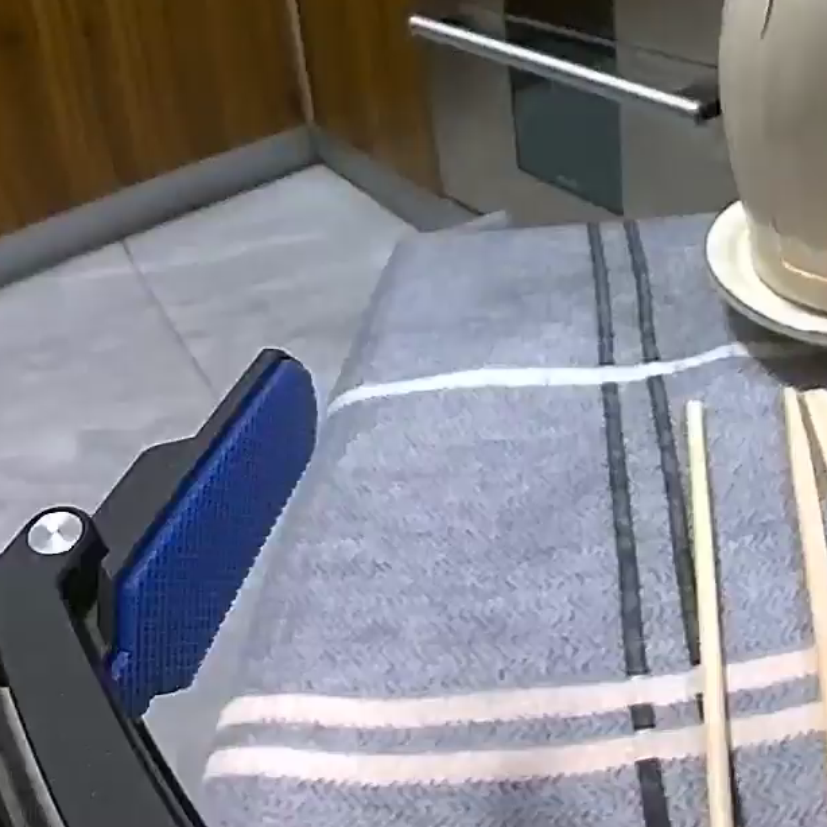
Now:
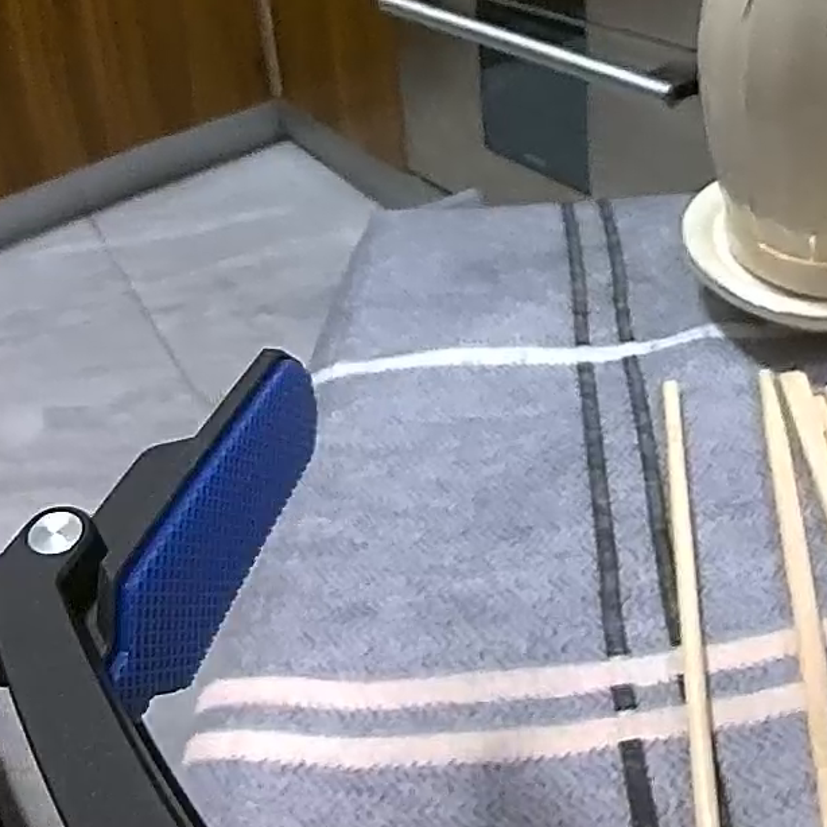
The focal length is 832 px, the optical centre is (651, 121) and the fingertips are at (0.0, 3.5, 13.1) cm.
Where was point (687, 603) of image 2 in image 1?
[707, 623]
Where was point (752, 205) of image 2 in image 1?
[774, 224]
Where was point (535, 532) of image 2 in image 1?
[557, 553]
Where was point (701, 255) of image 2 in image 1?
[725, 275]
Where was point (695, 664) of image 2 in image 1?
[714, 683]
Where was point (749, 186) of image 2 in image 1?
[770, 205]
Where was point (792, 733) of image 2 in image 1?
[810, 753]
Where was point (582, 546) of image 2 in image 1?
[603, 566]
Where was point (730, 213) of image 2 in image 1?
[754, 232]
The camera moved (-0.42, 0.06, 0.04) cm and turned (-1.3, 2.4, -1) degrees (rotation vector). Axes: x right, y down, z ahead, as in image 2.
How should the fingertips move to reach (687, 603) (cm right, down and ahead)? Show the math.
In image 1: (707, 623)
Lens distortion: too large to triangulate
Estimated depth: about 16.9 cm
Right of the camera: about 0.8 cm
Down from the camera: about 11.2 cm
Offset = (right, down, depth) - fingertips = (0.8, 11.2, 16.9) - (0.0, 3.5, 13.1) = (0.8, 7.7, 3.8) cm
Between the fingers? no
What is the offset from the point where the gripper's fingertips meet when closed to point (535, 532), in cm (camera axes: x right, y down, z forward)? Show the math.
In image 1: (557, 553)
Lens distortion: too large to triangulate
Estimated depth: about 18.8 cm
Right of the camera: about -2.9 cm
Down from the camera: about 10.3 cm
Offset = (right, down, depth) - fingertips = (-2.9, 10.3, 18.8) - (0.0, 3.5, 13.1) = (-2.9, 6.8, 5.7) cm
Between the fingers? no
